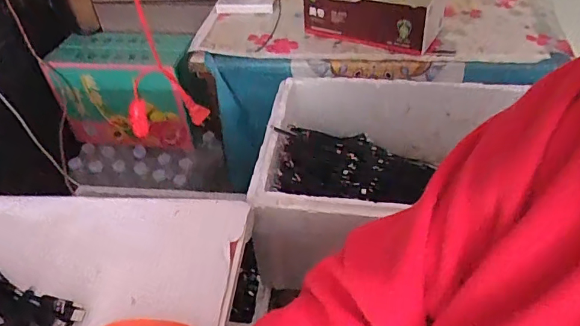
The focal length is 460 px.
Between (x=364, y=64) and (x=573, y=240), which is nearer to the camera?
(x=573, y=240)

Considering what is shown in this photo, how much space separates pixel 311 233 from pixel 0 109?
65.6 centimetres

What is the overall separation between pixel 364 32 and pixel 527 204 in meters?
0.74

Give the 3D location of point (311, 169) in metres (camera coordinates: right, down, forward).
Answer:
(0.035, 0.010, 0.737)

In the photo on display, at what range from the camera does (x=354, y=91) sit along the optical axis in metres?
0.89

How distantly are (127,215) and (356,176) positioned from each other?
347 mm

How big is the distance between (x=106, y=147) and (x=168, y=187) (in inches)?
8.01

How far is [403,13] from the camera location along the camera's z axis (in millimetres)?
827

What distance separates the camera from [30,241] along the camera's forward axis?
59.2 cm

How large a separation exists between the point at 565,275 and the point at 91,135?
1.19 meters

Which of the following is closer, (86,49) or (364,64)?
(364,64)

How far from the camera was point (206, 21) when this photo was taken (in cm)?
106.2

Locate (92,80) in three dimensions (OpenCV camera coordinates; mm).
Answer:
(-449, -186, 1063)

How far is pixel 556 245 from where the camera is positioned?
20.2 centimetres

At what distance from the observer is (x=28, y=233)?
0.60 meters

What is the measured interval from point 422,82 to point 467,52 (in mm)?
114

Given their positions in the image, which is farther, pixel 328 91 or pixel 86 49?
pixel 86 49

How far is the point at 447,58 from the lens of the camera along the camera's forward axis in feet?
2.80

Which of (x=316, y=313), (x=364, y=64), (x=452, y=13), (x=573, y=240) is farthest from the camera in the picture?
(x=452, y=13)

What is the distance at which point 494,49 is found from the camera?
0.89 metres

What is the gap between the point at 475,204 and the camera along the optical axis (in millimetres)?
248

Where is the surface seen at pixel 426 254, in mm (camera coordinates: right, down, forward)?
(86, 58, 285)

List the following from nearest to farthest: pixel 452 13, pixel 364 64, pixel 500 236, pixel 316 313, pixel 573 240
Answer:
pixel 573 240 → pixel 500 236 → pixel 316 313 → pixel 364 64 → pixel 452 13
